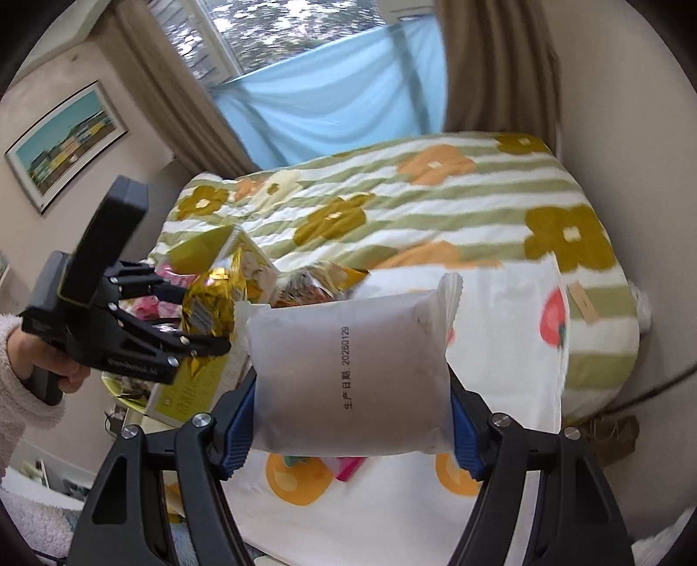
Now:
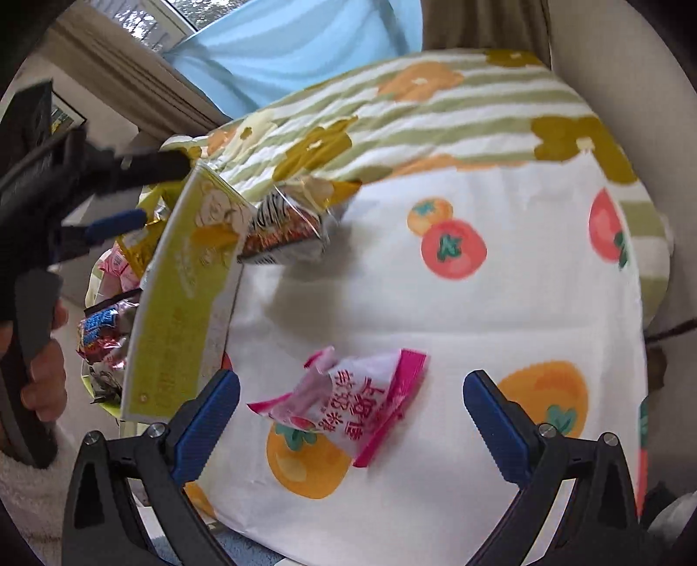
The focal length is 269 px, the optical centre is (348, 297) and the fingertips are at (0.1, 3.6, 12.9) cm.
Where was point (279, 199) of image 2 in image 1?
[307, 278]
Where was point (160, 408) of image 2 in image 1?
[179, 413]
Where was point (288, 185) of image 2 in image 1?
[314, 268]
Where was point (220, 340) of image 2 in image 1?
[236, 373]
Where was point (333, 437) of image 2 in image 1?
[324, 458]
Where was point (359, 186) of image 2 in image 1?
[366, 274]
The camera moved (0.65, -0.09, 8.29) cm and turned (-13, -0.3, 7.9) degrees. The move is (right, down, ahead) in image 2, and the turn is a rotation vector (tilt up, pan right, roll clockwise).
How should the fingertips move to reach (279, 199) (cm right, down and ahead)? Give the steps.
Match in image 1: (307, 278)
Lens distortion: too large to triangulate
Estimated depth ~ 21.5 cm
Right of the camera ~ -5.9 cm
Down from the camera ~ -8.4 cm
Offset = (right, down, depth) - fingertips = (-5.9, -8.4, 21.5) - (0.1, 3.6, 12.9) = (-6.0, -12.0, 8.6) cm
Between the fingers? no
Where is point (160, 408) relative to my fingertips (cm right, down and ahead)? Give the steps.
Match in image 1: (179, 413)
Lens distortion: too large to triangulate
Estimated depth ~ 19.3 cm
Right of the camera ~ -17.9 cm
Down from the camera ~ 10.6 cm
Offset = (right, down, depth) - fingertips = (-17.9, 10.6, 19.3) - (0.1, 3.6, 12.9) = (-18.0, 7.0, 6.4) cm
Between the fingers? no
